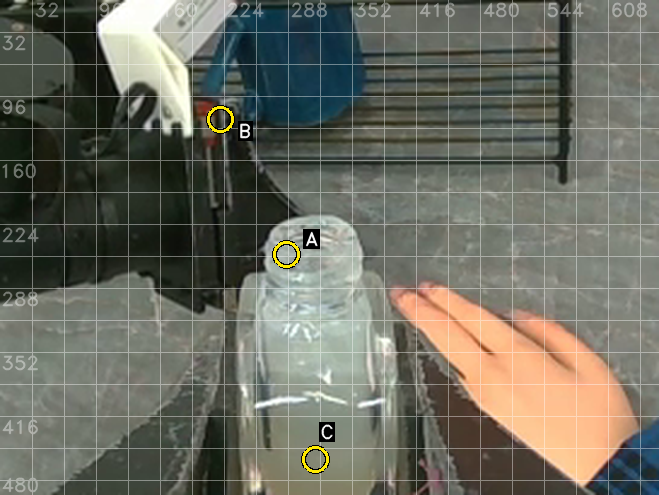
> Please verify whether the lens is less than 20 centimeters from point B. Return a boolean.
False
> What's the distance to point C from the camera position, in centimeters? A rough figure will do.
13 centimeters.
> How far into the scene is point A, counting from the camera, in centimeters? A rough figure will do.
12 centimeters.
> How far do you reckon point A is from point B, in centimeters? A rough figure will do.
31 centimeters.
